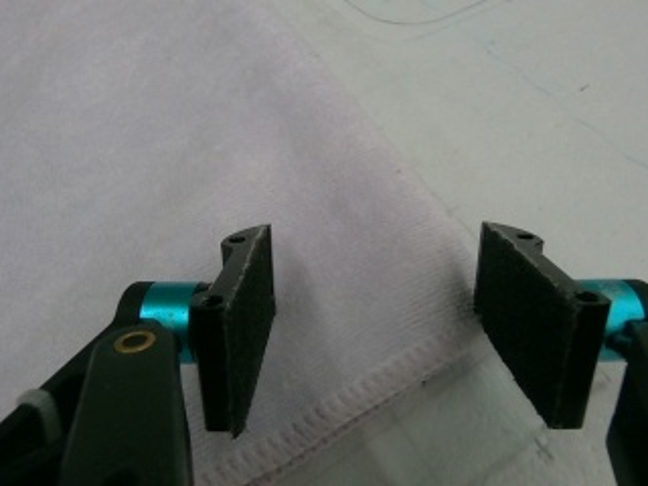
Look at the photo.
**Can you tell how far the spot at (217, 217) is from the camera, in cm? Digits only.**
12.0

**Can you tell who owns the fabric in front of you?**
No, I can't tell who owns it from a photo.

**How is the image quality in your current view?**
The picture is rather dim and a bit soft, but the main things are still easy to make out.

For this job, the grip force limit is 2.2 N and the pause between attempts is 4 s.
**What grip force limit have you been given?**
2.2 N

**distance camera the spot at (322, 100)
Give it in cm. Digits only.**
13.6

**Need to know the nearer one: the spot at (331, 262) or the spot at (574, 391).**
spot at (574, 391)

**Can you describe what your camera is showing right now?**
My two black gripper fingers are held open in front of a pale fabric with a stitched edge, which is lying on a light, marked surface.

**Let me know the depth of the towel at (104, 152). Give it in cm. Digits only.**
14.3

